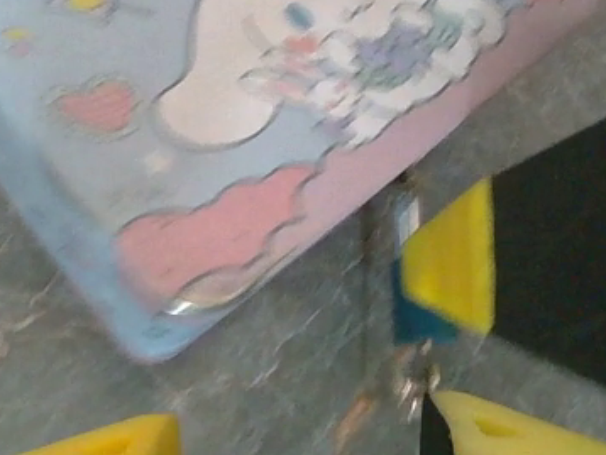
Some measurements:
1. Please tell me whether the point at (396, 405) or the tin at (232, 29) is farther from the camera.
point at (396, 405)
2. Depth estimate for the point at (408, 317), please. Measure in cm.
18.5
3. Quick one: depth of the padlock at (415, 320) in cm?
18.3
